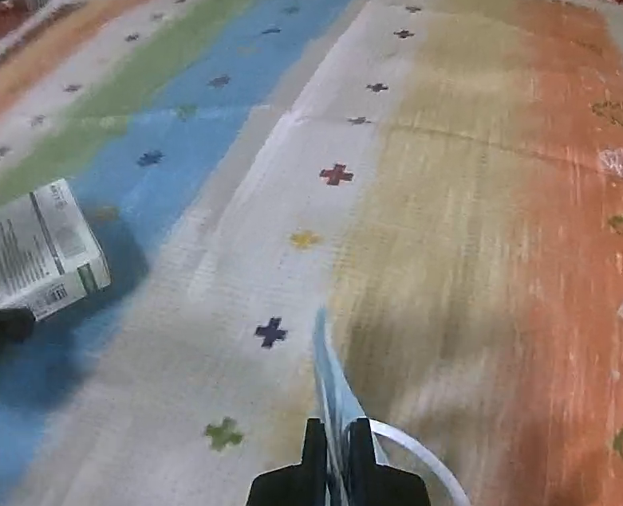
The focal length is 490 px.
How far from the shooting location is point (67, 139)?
39.0 centimetres

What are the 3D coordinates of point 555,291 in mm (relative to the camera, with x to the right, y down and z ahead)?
(123, 17, 225)

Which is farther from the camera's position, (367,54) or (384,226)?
(367,54)

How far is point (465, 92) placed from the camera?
1.172ft

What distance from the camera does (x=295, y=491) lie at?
0.085 meters

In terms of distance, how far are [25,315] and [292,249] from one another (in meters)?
0.141

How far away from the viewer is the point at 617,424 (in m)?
0.174

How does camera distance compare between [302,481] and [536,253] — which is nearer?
[302,481]

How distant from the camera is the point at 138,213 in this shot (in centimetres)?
30.2

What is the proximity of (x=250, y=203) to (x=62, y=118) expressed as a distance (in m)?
0.264

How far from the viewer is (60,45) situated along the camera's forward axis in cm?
59.7

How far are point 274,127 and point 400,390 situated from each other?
218 mm

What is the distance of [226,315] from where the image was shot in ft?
0.781

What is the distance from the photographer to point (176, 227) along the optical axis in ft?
0.943

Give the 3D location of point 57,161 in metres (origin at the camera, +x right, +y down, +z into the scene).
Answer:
(-0.211, -0.082, 0.367)

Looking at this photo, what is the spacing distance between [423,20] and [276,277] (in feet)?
1.177

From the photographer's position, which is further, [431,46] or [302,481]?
[431,46]
